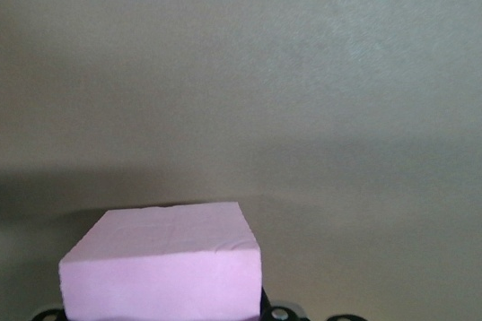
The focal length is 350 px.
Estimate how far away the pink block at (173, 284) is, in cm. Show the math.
Real size ≈ 5.9 cm
Endpoints: (61, 284), (260, 284)
Apparent size = 260 - 61 = 199 px
Distance = focal length * real size / apparent size = 350 * 5.9 / 199 = 10.4 cm
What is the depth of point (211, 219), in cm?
14.2
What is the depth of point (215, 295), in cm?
10.4
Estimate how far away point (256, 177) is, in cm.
20.6
